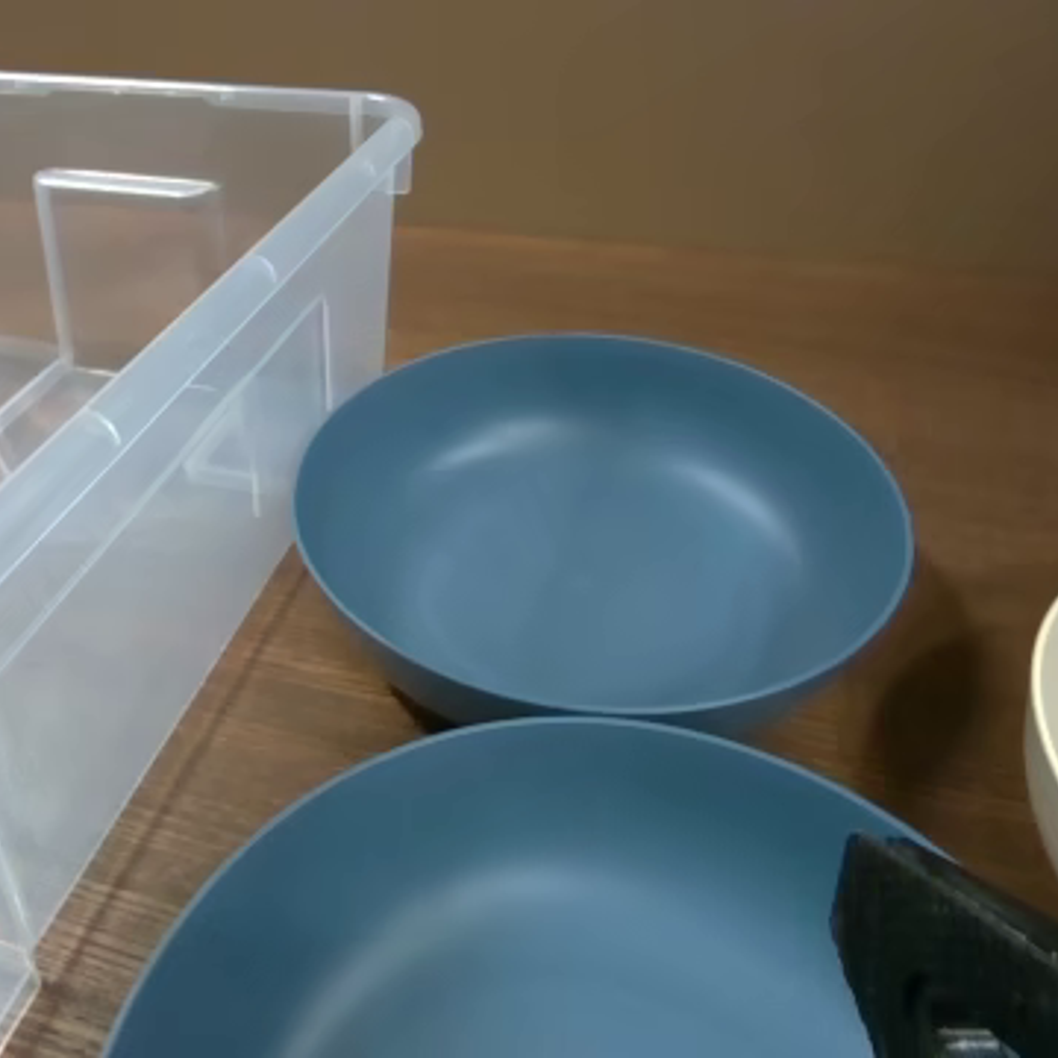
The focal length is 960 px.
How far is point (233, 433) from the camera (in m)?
0.28
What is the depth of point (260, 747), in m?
0.30
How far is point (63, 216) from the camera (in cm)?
41.6
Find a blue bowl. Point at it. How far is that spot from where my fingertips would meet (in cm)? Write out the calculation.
Where the fingertips would meet: at (404, 875), depth ≈ 9.5 cm
Blue bowl: at (606, 527), depth ≈ 37.7 cm
Forward = object depth - fingertip depth = 37.7 - 9.5 = 28.2 cm
Right of the fingertips ≈ 7.9 cm
Down from the fingertips ≈ -3.4 cm
Total distance = √(forward² + right² + down²) = √(28.2² + 7.9² + (-3.4)²) = 29.5 cm
